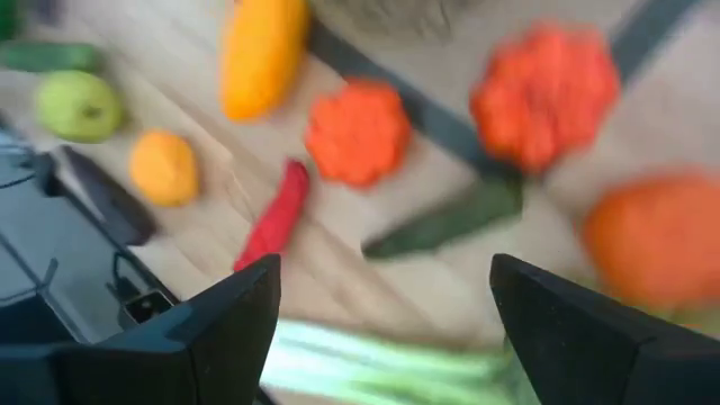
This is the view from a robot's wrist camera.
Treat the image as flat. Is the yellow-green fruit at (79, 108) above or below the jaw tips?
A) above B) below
A)
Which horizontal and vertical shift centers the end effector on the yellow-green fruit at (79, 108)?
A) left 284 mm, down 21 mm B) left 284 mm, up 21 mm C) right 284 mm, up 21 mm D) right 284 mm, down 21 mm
B)
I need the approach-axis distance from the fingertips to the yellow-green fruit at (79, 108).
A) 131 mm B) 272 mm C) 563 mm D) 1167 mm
B)
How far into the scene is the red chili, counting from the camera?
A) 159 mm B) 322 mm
B)
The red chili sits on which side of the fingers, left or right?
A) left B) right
A)
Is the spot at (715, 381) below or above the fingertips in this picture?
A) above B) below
B)
